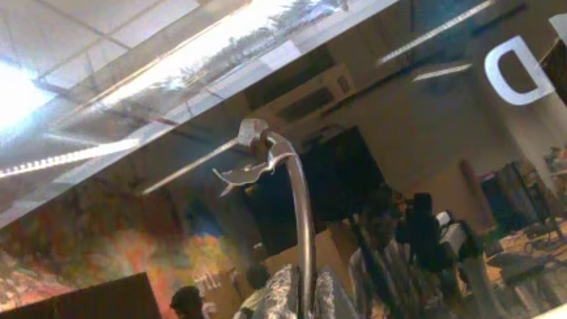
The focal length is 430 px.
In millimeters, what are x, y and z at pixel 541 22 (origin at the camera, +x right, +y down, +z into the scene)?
(332, -175, 510)

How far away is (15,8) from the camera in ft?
2.734

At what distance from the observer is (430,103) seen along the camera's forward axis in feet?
1.892

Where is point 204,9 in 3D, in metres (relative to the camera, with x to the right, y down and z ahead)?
(-0.146, -0.279, 0.783)

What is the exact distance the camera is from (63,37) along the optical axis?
87.5cm

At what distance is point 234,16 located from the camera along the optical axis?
2.477 ft

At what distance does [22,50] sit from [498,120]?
2.953 ft

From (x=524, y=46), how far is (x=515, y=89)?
2.27 inches

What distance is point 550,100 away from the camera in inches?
19.91

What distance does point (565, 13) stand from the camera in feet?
1.641

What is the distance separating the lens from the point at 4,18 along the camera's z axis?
843 millimetres

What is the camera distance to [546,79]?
50.8cm

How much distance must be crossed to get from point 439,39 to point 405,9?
71 mm

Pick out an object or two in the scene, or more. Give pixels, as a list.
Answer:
- thin cable (305, 216)

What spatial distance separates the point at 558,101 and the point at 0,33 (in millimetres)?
990
